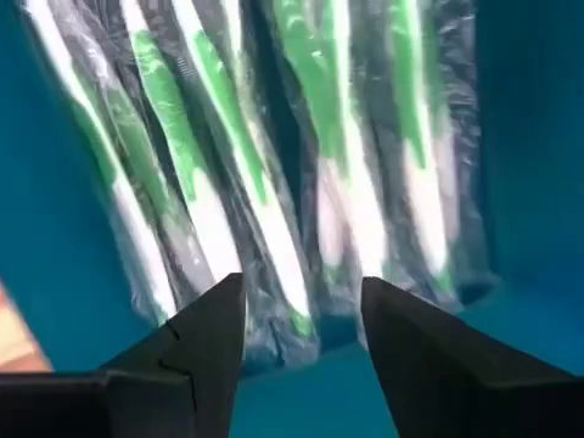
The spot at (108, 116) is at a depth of 12.4 cm.
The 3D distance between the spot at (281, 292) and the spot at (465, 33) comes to 11.3 cm.
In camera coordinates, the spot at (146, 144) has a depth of 13.0 cm.
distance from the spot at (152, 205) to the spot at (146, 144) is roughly 2.1 cm
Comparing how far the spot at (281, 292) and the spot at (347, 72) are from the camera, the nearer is the spot at (347, 72).
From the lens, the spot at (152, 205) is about 13.7 cm away.
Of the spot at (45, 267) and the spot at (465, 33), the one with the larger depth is the spot at (465, 33).
